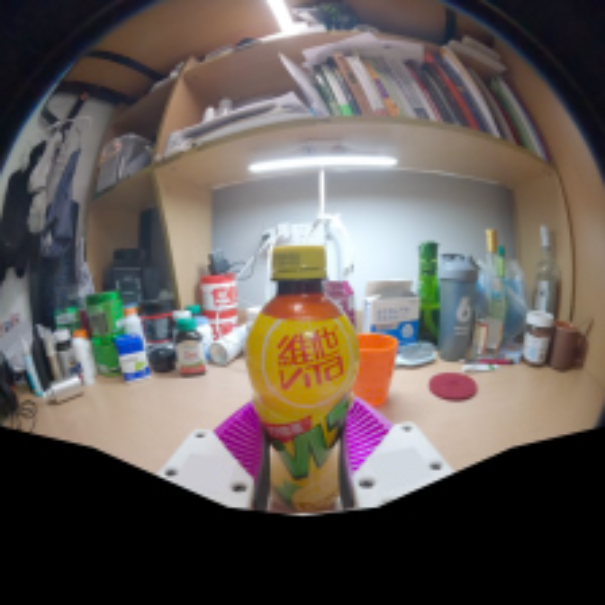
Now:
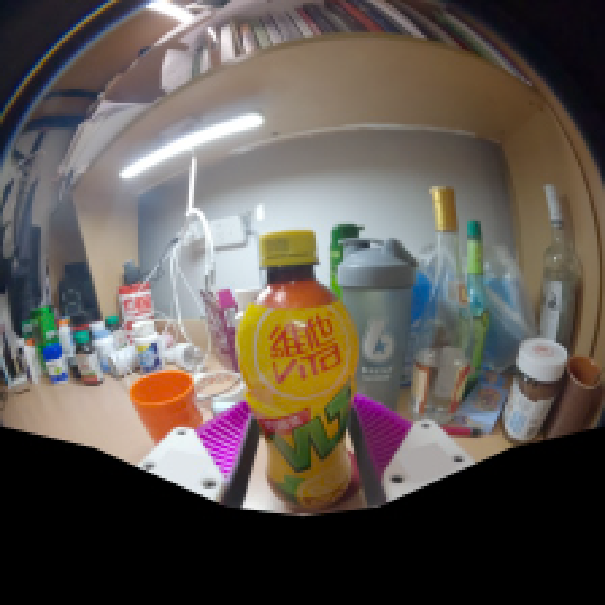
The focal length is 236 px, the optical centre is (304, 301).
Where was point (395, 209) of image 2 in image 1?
[438, 229]
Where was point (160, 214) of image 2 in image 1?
[225, 211]
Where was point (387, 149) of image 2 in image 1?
[433, 184]
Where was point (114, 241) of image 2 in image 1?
[193, 230]
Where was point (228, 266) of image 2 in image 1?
hidden
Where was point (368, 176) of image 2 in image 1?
[420, 203]
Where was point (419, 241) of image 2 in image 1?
hidden
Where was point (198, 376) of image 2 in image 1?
hidden
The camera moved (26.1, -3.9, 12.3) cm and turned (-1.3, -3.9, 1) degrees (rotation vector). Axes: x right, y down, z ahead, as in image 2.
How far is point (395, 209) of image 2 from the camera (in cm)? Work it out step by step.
Same point in image 1: (438, 229)
Lens distortion: too large to triangulate
Depth ≈ 49.6 cm
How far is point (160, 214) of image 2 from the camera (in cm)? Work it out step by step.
Same point in image 1: (225, 211)
Lens distortion: too large to triangulate
Depth ≈ 66.9 cm
